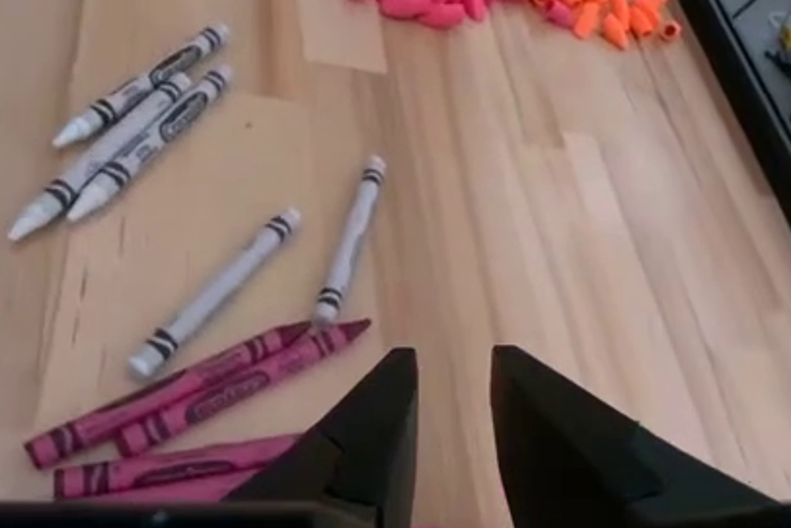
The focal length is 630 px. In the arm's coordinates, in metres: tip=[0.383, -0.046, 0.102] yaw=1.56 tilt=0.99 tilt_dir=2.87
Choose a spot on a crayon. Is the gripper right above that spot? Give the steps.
Crayon: at (168, 421)
Going straight down, the gripper lands at: (304, 504)
Error right in the image ~ -0.044 m
Error up in the image ~ 0.019 m
Image right, in the arm's axes = (cos(yaw), sin(yaw)) = (cos(1.56), sin(1.56)) = (0.011, 1.000)
Image up, in the arm's axes = (-sin(yaw), cos(yaw)) = (-1.000, 0.011)
Move = error right * image right + error up * image up = -0.044 * (0.011, 1.000) + 0.019 * (-1.000, 0.011) = (-0.019, -0.044) m
Target = tip + move = (0.383, -0.046) + (-0.019, -0.044) = (0.364, -0.090) m
Distance to move = sqrt((-0.019)**2 + (-0.044)**2) = 0.048 m
Lined up (within 0.02 m)? 0.048 >= 0.02, so no
